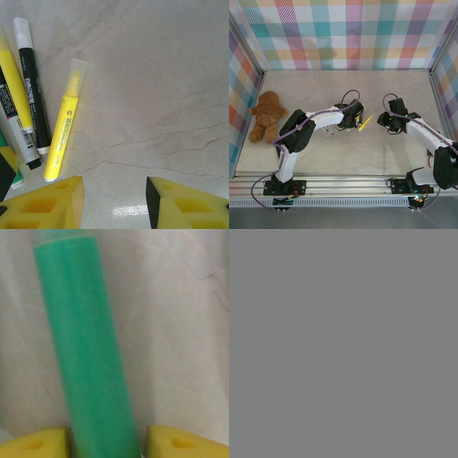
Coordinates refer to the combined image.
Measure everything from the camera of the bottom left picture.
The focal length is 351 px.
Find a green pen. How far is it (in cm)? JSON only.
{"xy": [81, 364], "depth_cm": 7.7}
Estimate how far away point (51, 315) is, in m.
0.078
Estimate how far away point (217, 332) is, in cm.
9.1
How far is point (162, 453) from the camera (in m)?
0.074
